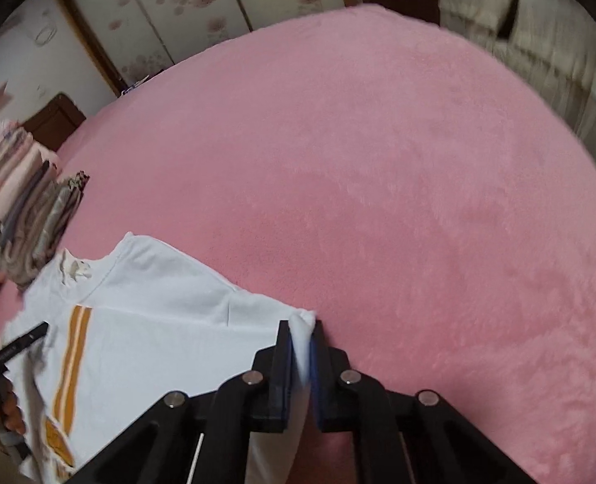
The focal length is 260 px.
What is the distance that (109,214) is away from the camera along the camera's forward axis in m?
0.275

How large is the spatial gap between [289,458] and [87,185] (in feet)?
2.028

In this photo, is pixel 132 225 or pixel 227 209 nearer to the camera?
pixel 227 209

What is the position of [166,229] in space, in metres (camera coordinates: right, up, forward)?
(-0.117, 0.013, 0.204)

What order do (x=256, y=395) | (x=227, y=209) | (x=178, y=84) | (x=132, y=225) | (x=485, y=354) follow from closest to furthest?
1. (x=256, y=395)
2. (x=485, y=354)
3. (x=227, y=209)
4. (x=132, y=225)
5. (x=178, y=84)

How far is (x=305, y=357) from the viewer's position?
101mm

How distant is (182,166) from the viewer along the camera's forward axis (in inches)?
10.15

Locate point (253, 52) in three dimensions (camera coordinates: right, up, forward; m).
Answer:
(-0.114, 0.496, 0.517)

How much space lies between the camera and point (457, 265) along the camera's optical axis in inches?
4.60

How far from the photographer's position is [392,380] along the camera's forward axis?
100mm

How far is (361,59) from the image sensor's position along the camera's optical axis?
293mm

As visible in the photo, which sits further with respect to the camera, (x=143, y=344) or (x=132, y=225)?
(x=132, y=225)

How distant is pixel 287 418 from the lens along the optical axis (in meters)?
0.063

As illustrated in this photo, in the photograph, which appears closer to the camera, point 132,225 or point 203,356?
point 203,356

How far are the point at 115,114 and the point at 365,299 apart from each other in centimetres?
131.0

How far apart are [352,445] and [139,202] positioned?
0.996 feet

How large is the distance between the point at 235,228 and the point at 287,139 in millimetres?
99

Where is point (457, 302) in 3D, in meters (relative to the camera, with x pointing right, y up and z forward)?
(0.081, -0.029, 0.107)

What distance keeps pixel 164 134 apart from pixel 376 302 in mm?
406

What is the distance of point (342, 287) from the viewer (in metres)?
0.131

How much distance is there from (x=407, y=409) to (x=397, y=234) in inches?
3.82

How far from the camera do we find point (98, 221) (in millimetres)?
280

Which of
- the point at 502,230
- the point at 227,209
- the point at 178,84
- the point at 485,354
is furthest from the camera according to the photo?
the point at 178,84
